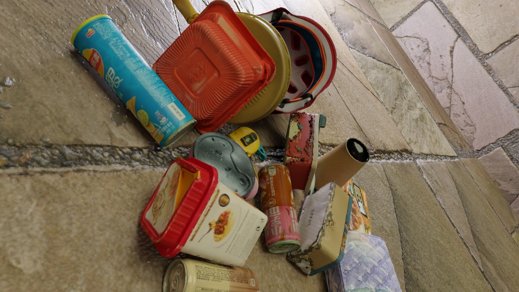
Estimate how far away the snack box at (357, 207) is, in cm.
85.0
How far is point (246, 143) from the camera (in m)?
0.690
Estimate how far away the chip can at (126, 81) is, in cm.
57.2
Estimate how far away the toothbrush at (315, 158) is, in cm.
77.9
